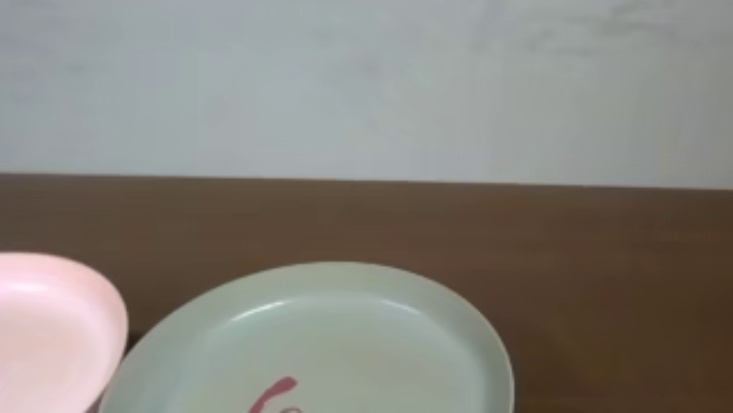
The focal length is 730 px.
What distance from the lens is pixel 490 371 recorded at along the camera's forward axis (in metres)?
0.347

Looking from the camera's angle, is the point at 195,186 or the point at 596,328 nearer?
the point at 596,328

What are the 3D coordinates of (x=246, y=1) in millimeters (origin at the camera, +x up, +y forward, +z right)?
(160, 600, -91)

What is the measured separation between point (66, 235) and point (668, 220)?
459 millimetres

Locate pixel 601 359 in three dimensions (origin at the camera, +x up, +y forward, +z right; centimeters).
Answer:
(-8.6, 39.6, 13.3)

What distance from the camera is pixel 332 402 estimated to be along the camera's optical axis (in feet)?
1.157

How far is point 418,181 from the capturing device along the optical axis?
643 millimetres

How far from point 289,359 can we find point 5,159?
430 millimetres

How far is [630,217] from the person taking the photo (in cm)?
56.1

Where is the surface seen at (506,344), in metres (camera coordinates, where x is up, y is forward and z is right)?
(-0.080, 0.415, 0.082)

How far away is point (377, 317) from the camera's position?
40.1 cm

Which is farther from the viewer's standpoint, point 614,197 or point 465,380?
point 614,197

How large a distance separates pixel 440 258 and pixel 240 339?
170 mm

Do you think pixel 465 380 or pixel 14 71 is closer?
pixel 465 380

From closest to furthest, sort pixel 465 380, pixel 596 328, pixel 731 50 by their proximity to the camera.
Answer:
pixel 465 380 → pixel 596 328 → pixel 731 50

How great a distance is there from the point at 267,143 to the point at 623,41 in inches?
12.09

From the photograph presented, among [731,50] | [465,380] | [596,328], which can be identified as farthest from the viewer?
[731,50]

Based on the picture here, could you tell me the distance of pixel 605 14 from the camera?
1.856 ft

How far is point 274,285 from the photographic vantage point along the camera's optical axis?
415 mm

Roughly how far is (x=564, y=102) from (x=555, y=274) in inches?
6.99

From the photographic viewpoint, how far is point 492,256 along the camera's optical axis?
512 millimetres

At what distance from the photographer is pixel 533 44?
583 millimetres

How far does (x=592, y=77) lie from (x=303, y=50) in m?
0.235
